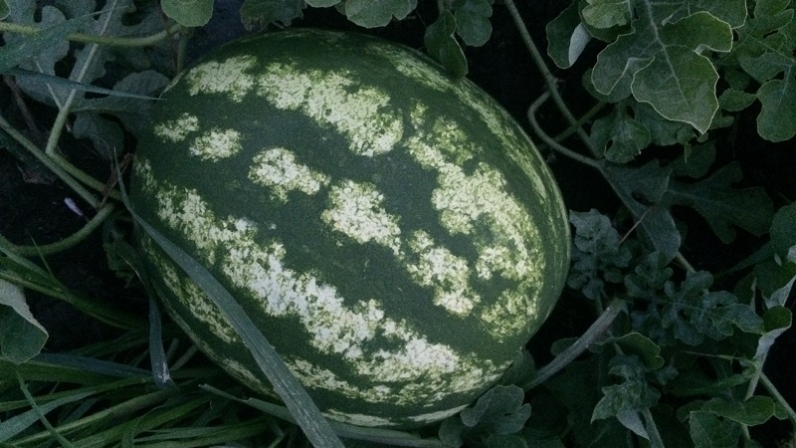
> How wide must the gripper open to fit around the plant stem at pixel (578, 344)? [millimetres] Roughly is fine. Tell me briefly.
10 mm or so.
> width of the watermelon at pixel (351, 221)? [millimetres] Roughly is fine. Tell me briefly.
Around 244 mm, I'd say.
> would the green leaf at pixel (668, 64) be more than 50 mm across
Yes
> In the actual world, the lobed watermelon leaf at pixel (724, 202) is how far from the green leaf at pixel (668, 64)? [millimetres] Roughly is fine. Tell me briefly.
193 mm or so.
